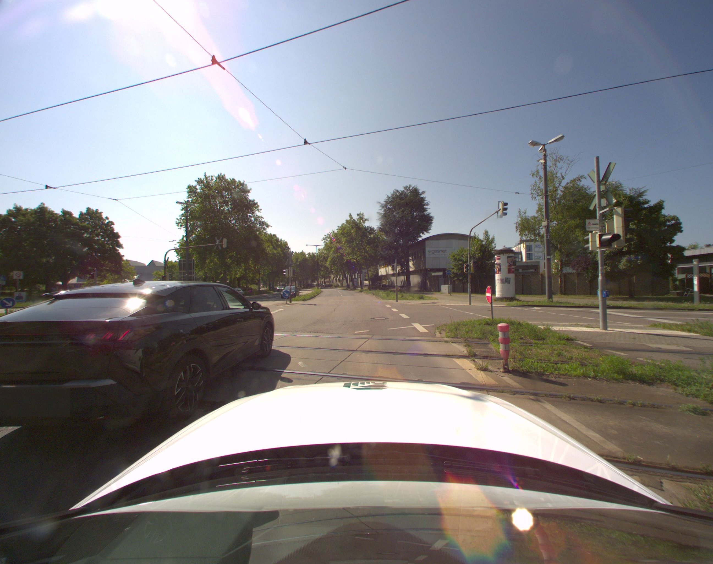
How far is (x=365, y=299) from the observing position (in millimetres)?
24111

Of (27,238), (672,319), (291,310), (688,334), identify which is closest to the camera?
(688,334)

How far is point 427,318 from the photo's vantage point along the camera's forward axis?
11.1m

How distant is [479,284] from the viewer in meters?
33.0

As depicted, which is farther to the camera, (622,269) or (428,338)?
(622,269)

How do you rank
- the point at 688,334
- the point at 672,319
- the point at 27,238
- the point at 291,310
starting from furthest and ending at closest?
the point at 27,238 → the point at 291,310 → the point at 672,319 → the point at 688,334

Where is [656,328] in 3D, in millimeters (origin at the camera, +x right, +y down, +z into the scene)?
(8743, 1407, 7910)

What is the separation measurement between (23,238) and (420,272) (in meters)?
54.0

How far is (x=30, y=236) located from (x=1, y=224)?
3.70 meters

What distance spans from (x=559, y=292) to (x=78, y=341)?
34.6 metres

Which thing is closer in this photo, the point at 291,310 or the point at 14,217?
the point at 291,310

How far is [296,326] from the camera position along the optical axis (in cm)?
956

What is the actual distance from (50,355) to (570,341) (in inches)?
345

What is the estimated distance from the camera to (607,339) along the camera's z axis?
268 inches

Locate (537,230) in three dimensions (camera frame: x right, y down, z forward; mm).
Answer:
(16647, -4671, 25237)

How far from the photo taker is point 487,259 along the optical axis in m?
32.4

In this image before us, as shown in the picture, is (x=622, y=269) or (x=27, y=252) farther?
(x=27, y=252)

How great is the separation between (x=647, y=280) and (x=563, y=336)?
2600 cm

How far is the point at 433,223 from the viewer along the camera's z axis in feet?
143

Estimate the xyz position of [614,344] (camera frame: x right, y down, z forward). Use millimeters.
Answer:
(5974, 1479, 6295)

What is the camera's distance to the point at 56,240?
35.8 m

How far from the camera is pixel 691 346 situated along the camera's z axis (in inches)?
236

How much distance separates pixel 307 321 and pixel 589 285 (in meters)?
29.1
